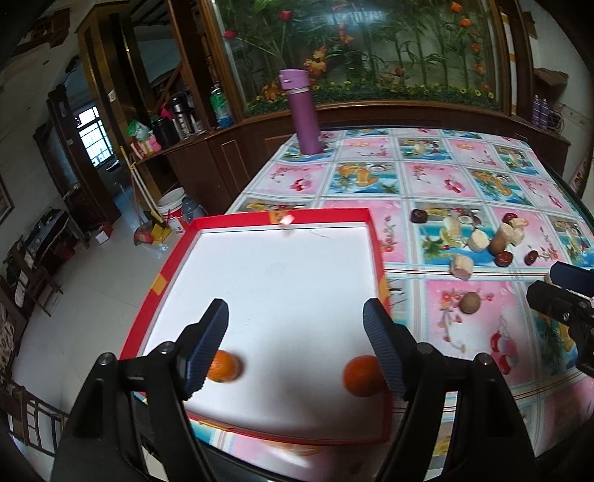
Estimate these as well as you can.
So how far away from us is the point at (129, 282) in this picture in centimeters? 152.3 centimeters
Figure out the depth difference between the point at (404, 63) and the closer point at (417, 223)
I need it in centimeters. 60.5 centimeters
farther from camera: the red tray at (282, 215) or the point at (275, 324)? the red tray at (282, 215)
How far is the point at (116, 345) from where the picture was taken in centimeters? 106.2 centimeters
Estimate how far from the lens the point at (462, 218) is. I need it in centimeters. 26.5 centimeters
Depth of the point at (300, 367) from the viewer in centimeters? 17.5 centimeters
Determine the distance from the point at (116, 345) to the red tray at (282, 215). I need it in centimeters. 157.2 centimeters
